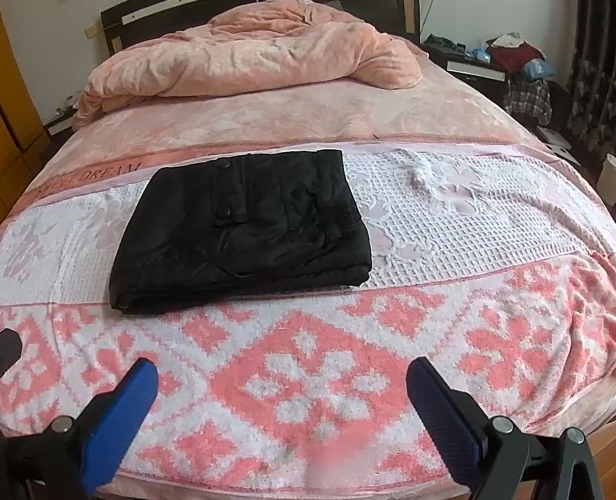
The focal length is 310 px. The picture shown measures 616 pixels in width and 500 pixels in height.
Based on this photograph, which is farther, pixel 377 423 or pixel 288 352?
pixel 288 352

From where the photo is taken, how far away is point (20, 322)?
35.8 cm

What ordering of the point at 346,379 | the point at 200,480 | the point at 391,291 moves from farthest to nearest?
the point at 391,291 → the point at 346,379 → the point at 200,480

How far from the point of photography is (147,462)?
0.223m

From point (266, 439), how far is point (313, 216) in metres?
0.264

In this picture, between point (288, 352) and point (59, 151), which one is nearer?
point (288, 352)

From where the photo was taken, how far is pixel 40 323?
0.358 meters

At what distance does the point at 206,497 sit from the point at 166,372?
14.9cm

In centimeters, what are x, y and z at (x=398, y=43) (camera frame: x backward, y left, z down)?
(-92.3, -35.1, -77.6)

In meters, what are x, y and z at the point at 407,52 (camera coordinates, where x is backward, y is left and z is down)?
(-0.938, -0.384, -0.747)

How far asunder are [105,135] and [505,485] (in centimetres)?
123.8

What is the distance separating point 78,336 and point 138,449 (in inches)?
8.41

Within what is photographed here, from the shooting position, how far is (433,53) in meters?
1.536

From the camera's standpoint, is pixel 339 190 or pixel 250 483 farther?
pixel 339 190

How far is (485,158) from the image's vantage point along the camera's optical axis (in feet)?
1.965

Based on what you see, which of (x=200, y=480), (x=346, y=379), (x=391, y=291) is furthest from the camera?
(x=391, y=291)

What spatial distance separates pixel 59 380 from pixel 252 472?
30.5 centimetres

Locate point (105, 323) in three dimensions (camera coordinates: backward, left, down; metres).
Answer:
(-0.360, 0.288, 0.099)

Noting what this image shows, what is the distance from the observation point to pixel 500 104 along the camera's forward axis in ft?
5.519

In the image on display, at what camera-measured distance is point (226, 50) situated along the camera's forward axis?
89.2 centimetres

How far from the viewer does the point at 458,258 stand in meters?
0.416

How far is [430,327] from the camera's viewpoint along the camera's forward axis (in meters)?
0.341

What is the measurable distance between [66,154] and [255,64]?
769 millimetres
